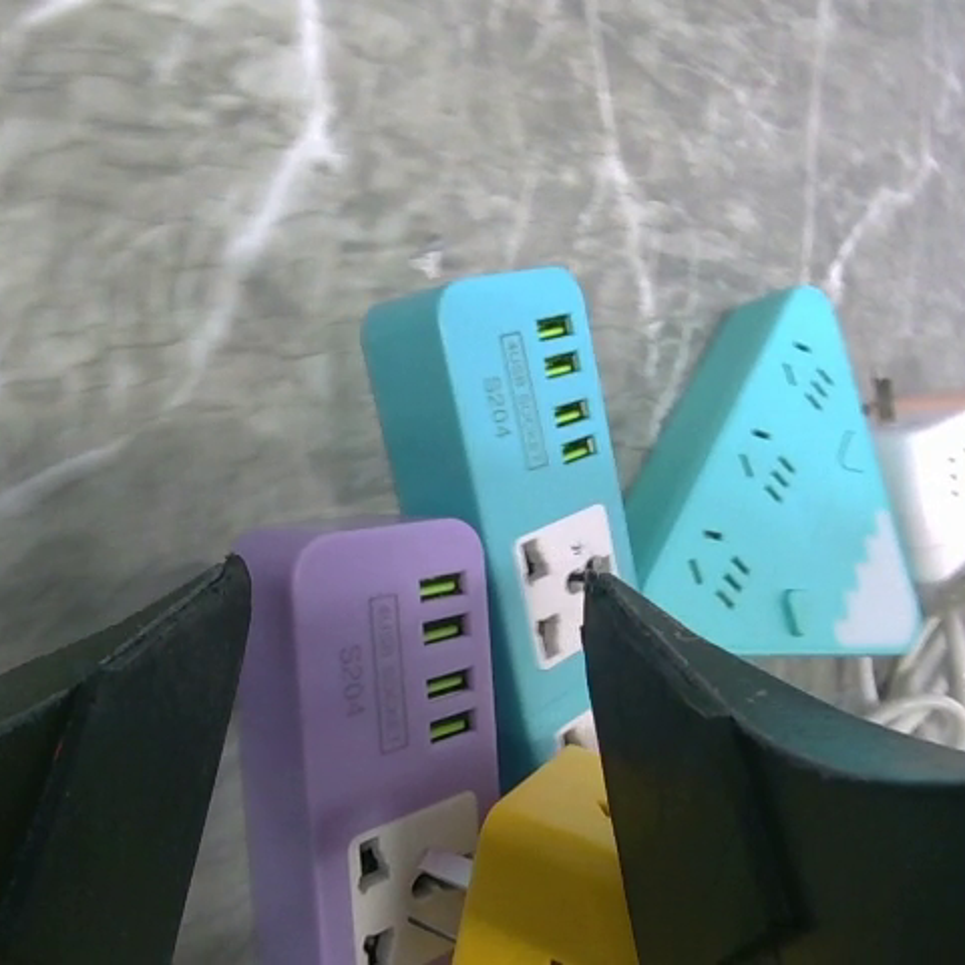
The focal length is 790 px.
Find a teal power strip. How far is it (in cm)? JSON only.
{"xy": [766, 547], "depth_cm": 24.6}
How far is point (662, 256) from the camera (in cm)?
27.3
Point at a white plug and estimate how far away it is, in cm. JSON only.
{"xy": [927, 453], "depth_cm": 27.9}
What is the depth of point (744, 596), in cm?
23.7
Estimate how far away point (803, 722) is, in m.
0.077
